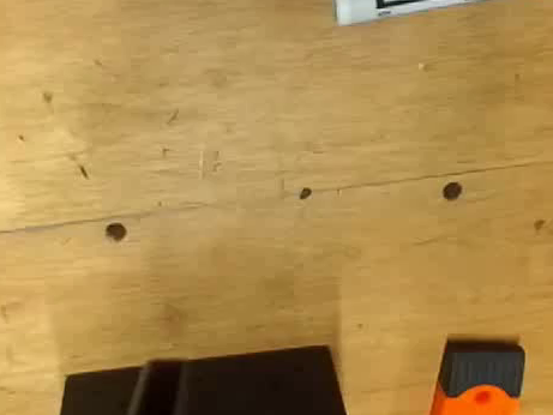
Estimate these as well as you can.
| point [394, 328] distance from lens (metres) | 0.45 |
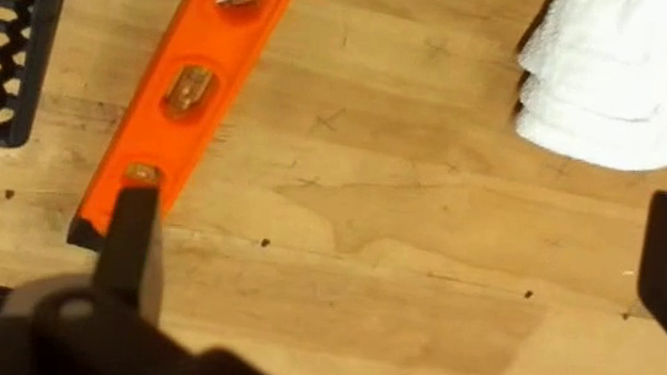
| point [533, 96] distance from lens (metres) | 0.44 |
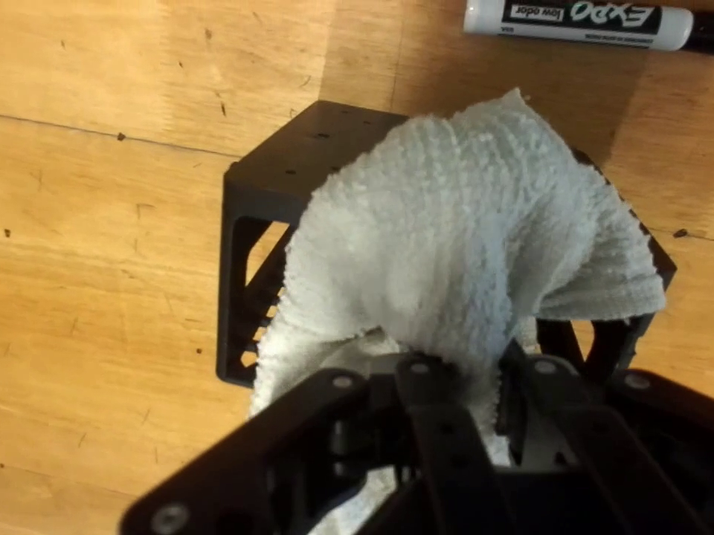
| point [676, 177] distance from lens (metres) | 0.27 |
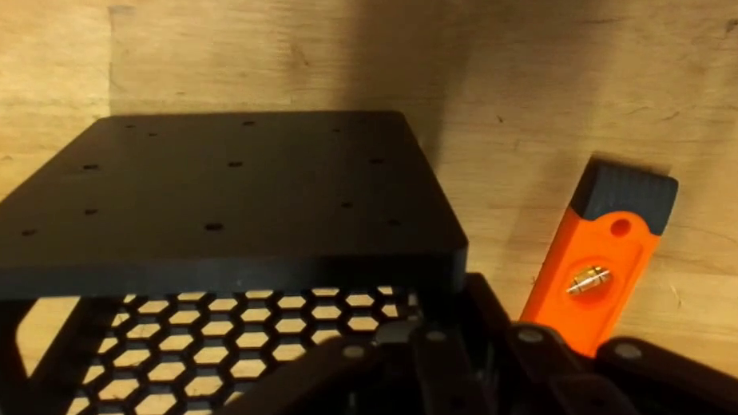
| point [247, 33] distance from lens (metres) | 0.26 |
